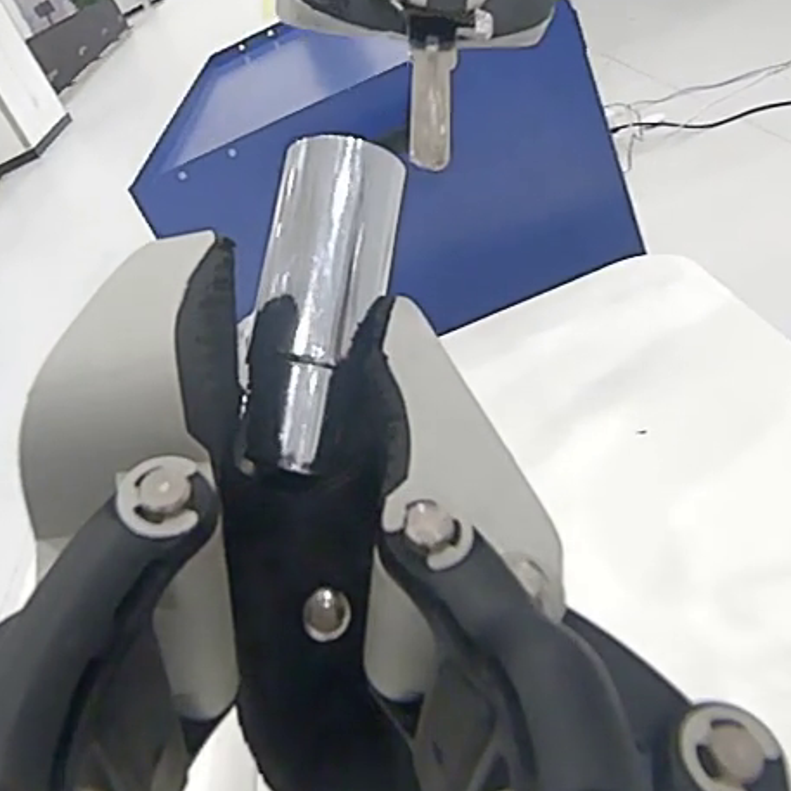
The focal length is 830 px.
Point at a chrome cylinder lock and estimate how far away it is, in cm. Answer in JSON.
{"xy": [321, 255], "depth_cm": 12.9}
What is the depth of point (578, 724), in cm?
7.2
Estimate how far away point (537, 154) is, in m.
0.710
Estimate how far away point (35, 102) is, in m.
6.706
